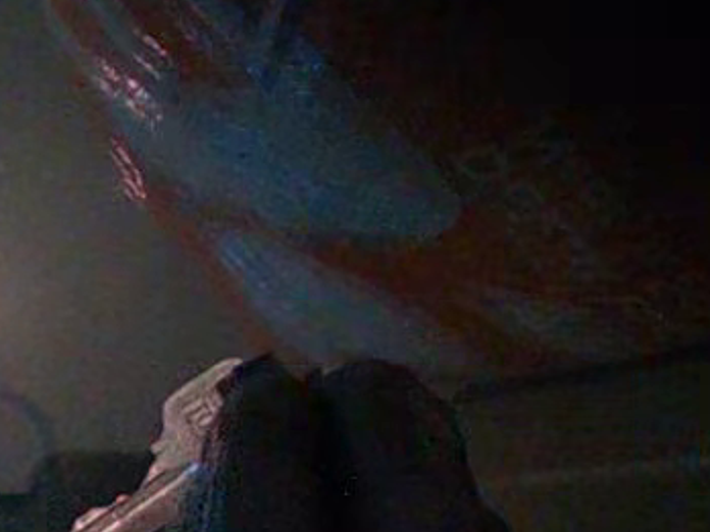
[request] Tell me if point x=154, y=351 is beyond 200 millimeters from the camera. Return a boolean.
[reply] False
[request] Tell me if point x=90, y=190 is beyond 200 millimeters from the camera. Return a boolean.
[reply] False
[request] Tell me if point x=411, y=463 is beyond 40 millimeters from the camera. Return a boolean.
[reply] True
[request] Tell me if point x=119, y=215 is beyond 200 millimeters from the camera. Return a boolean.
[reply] False
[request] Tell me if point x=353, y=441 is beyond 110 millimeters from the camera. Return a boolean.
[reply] False
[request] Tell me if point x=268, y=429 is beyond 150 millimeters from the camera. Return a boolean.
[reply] False
